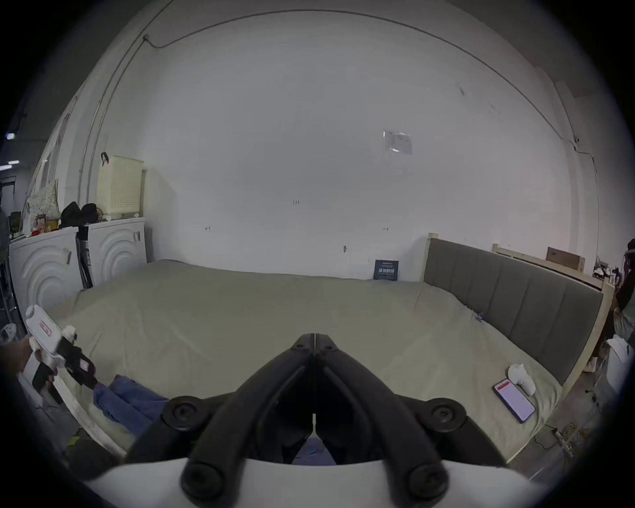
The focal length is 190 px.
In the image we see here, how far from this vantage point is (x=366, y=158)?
43.27 inches

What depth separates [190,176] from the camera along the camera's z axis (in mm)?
1110

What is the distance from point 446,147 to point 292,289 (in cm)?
149.2

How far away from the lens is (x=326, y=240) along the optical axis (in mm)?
1200

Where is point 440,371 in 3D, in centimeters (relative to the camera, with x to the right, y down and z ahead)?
(32.8, 31.5, 37.0)

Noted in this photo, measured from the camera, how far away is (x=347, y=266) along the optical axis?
1.23 meters

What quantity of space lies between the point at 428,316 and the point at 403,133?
1.18 m

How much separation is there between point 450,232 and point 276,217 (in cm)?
126.2

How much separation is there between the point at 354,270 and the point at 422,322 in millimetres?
660

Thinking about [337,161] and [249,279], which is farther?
[337,161]

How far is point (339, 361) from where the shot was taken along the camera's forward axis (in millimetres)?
77

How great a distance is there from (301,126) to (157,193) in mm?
1261

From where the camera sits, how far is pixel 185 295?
0.69m

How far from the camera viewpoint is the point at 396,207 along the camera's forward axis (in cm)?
115.7

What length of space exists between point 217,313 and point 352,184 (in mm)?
1031

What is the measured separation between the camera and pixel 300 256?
3.992ft

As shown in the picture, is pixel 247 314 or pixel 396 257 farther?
pixel 396 257

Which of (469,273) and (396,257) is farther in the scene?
(396,257)

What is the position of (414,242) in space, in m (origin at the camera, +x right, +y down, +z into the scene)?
(0.674, -0.081, 1.199)

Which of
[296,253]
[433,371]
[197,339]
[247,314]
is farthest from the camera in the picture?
[296,253]

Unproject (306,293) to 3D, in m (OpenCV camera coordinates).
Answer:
(-0.054, 0.186, 0.876)

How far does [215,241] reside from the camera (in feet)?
3.93

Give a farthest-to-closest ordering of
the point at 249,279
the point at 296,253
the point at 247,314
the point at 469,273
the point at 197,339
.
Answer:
the point at 296,253 → the point at 249,279 → the point at 469,273 → the point at 247,314 → the point at 197,339
